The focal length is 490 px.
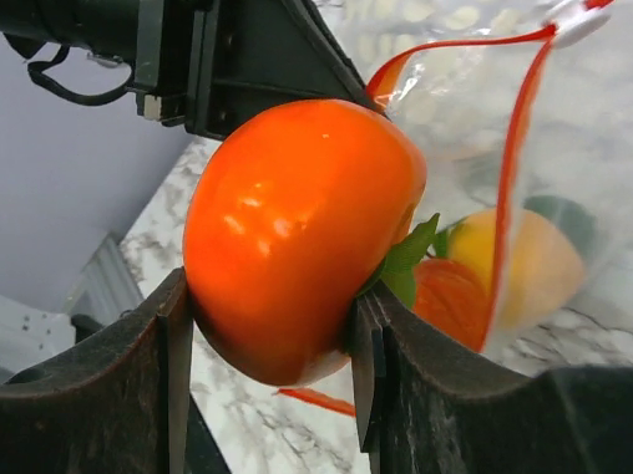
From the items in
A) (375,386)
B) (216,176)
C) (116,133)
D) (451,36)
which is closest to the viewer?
(375,386)

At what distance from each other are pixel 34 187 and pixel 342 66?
2.249 feet

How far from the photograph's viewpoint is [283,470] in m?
0.484

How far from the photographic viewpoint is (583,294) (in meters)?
0.378

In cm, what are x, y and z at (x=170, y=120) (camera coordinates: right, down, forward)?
(-6.0, -4.8, 19.5)

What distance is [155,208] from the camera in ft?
2.551

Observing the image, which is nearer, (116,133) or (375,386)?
(375,386)

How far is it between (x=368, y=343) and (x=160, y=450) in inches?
1.82

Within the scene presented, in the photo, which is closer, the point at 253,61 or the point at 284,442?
the point at 253,61

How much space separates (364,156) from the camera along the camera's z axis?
0.378ft

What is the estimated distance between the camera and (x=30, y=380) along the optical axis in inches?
2.74

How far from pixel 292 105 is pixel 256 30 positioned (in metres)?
0.081

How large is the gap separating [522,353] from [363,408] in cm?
31.7

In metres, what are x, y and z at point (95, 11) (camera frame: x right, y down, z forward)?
(-0.089, -0.091, 0.189)

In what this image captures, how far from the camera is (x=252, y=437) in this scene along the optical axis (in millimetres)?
520

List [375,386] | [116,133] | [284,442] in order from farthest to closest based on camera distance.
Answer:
[116,133] → [284,442] → [375,386]

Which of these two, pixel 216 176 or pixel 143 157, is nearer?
pixel 216 176

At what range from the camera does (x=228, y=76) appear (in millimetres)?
194

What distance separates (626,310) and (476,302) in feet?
0.550

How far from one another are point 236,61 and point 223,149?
0.088 m

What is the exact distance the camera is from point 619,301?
363 mm

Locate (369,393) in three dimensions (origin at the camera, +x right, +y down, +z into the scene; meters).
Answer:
(0.011, 0.033, 0.106)

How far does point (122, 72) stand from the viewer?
2.270 ft
